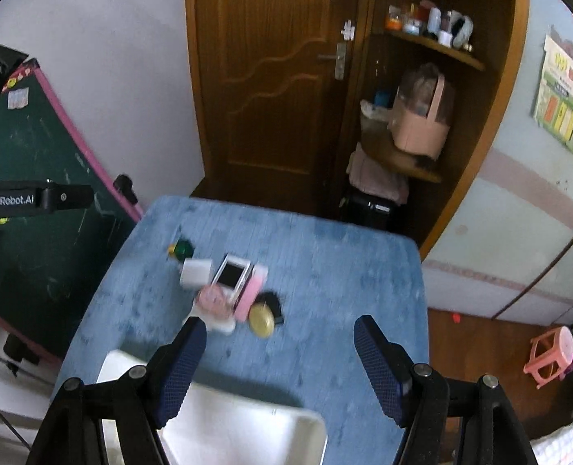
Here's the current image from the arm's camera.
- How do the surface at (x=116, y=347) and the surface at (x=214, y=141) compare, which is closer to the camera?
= surface at (x=116, y=347)
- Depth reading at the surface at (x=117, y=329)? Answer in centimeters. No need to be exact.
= 36
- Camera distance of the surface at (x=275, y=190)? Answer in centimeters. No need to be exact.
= 165
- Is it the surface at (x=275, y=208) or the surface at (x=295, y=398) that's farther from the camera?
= surface at (x=275, y=208)
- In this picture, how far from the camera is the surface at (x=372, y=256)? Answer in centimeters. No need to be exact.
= 50
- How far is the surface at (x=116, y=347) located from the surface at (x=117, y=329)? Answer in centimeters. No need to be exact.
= 4
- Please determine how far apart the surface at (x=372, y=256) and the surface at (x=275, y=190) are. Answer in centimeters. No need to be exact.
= 121
